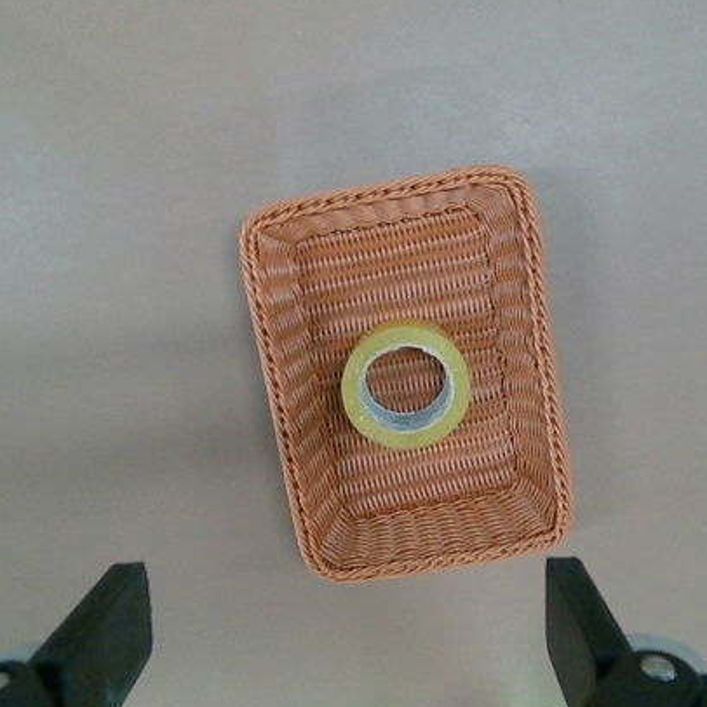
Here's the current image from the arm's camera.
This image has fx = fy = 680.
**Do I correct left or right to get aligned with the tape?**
right

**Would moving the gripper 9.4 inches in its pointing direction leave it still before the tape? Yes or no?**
Yes

